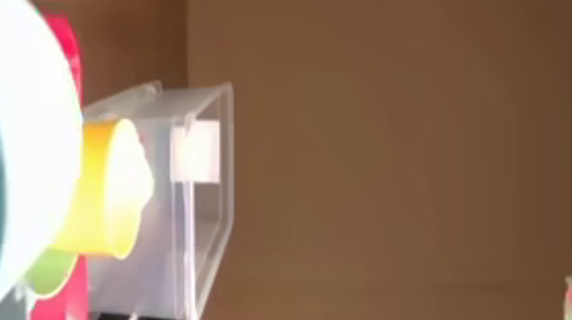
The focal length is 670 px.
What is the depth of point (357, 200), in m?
1.107
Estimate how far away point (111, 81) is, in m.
0.663
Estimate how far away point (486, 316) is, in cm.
112.8
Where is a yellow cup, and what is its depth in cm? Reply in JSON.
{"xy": [117, 183], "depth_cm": 35.3}
